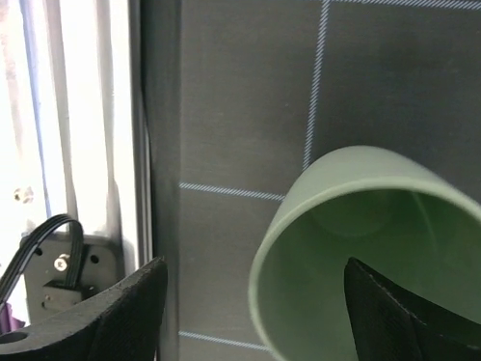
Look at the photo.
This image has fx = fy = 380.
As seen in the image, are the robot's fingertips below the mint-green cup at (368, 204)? Yes.
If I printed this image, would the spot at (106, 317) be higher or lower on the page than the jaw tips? In the image, the spot at (106, 317) appears lower than the jaw tips.
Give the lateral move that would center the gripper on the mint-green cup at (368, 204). 0.063m right or so.
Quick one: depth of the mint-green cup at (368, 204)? Depth: 0.212m.
